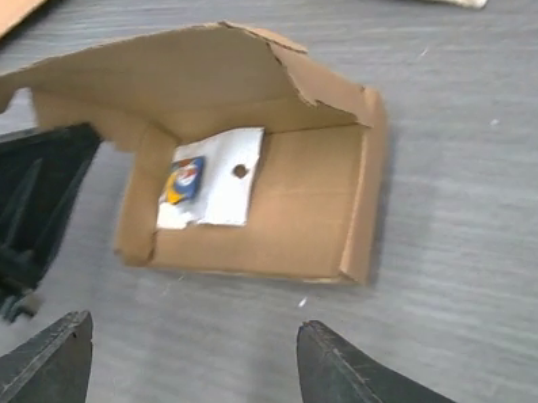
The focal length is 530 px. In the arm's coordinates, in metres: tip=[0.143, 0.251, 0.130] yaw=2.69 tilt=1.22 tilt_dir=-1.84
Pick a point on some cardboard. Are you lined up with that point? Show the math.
Cardboard: pixel (156, 91)
Where the gripper would land if lowered straight down: (307, 372)
Error right in the picture ≈ -0.039 m
Error up in the picture ≈ 0.115 m
Picture right, in the arm's axes = (cos(yaw), sin(yaw)) = (cos(2.69), sin(2.69)) = (-0.900, 0.436)
Picture up, in the arm's axes = (-sin(yaw), cos(yaw)) = (-0.436, -0.900)
Move = error right · picture right + error up · picture up = -0.039 · (-0.900, 0.436) + 0.115 · (-0.436, -0.900) = (-0.015, -0.121) m
Target = tip + move = (0.143, 0.251) + (-0.015, -0.121) = (0.128, 0.130) m
Length of the move = √((-0.015)² + (-0.121)²) = 0.122 m
Lined up (within 0.02 m)? 0.122 ≥ 0.02, so no
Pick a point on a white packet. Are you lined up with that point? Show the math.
White packet: pixel (232, 152)
Where the gripper would land if lowered straight down: (307, 372)
Error right in the picture ≈ -0.026 m
Error up in the picture ≈ 0.109 m
Picture right, in the arm's axes = (cos(yaw), sin(yaw)) = (cos(2.69), sin(2.69)) = (-0.900, 0.436)
Picture up, in the arm's axes = (-sin(yaw), cos(yaw)) = (-0.436, -0.900)
Move = error right · picture right + error up · picture up = -0.026 · (-0.900, 0.436) + 0.109 · (-0.436, -0.900) = (-0.024, -0.109) m
Target = tip + move = (0.143, 0.251) + (-0.024, -0.109) = (0.119, 0.142) m
Length of the move = √((-0.024)² + (-0.109)²) = 0.112 m
Lined up (within 0.02 m)? 0.112 ≥ 0.02, so no
